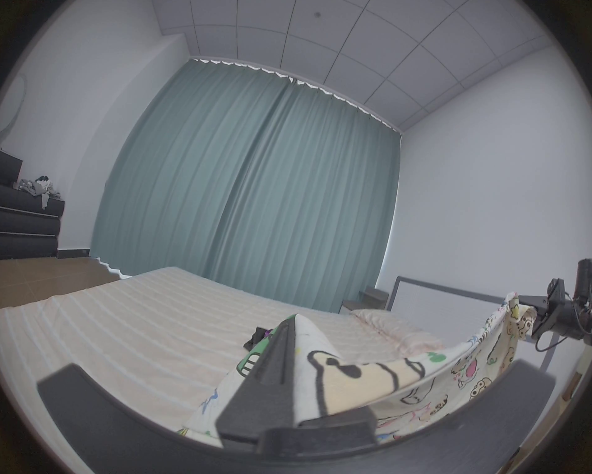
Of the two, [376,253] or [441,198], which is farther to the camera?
[376,253]

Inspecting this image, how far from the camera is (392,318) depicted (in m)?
1.108

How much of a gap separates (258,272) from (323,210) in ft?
2.849

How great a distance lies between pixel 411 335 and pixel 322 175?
5.130 feet

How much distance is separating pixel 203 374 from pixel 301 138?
6.320 feet

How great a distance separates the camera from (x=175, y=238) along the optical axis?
1307 mm

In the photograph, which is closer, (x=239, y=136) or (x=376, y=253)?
(x=239, y=136)

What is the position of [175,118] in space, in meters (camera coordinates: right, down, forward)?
(-1.349, -1.330, 1.270)

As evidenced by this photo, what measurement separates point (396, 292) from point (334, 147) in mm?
1673

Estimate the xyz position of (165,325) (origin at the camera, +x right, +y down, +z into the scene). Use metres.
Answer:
(-0.467, 0.319, 0.434)

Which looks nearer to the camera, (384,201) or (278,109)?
(278,109)

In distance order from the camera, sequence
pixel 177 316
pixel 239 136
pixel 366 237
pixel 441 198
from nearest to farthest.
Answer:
pixel 177 316
pixel 441 198
pixel 239 136
pixel 366 237

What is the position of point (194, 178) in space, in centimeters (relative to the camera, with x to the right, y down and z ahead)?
(-98.3, -56.2, 134.5)

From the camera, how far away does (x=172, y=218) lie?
1303 millimetres

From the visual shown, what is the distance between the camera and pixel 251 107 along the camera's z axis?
4.779ft

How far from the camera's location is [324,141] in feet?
5.348

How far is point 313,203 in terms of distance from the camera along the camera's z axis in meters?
1.574

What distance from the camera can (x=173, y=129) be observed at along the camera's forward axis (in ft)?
4.178

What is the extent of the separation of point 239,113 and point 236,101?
195mm

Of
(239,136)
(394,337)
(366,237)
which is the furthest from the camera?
(366,237)

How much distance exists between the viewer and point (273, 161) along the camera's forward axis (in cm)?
149.6

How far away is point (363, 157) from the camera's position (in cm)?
173.4

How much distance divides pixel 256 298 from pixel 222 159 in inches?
51.59
